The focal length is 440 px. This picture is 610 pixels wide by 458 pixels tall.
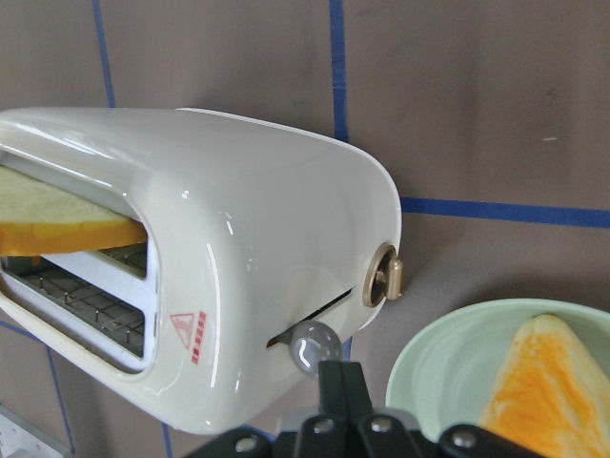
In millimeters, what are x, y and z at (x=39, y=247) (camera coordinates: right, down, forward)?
(-101, 6, 167)

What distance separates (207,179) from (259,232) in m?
0.028

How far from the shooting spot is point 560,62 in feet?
0.738

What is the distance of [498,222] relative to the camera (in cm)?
26.1

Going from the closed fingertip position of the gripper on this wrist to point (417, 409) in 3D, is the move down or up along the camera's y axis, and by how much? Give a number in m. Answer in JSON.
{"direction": "down", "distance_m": 0.070}

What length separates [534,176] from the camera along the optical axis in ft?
0.803

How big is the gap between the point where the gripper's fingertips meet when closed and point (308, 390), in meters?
0.231

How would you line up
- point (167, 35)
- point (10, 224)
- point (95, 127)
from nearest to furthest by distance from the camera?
point (10, 224) < point (95, 127) < point (167, 35)

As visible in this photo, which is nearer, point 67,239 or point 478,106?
point 67,239

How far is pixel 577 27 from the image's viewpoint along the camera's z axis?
8.57 inches

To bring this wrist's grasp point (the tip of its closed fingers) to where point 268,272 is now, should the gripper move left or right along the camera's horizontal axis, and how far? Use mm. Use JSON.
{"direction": "left", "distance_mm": 27}

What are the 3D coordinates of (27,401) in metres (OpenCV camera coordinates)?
(-0.453, 0.277, 0.714)

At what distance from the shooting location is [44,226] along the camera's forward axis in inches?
6.61

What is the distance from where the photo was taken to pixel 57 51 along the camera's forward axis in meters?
0.440

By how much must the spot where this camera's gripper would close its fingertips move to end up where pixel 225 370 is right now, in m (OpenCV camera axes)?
(-0.043, -0.004, 0.010)

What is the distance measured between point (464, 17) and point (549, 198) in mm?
110

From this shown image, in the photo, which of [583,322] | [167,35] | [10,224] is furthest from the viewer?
[167,35]

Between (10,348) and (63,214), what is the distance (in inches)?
26.16

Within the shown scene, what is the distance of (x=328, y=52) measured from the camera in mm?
290

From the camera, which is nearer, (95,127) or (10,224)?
(10,224)

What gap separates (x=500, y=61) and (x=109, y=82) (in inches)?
13.36

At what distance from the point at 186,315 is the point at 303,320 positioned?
0.048 m

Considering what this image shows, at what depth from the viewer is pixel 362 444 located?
0.109 meters

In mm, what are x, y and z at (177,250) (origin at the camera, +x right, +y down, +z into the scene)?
(-49, 8, 170)

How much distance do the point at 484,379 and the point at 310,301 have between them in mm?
164

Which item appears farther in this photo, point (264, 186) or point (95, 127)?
point (95, 127)

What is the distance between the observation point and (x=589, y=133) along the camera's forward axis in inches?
8.90
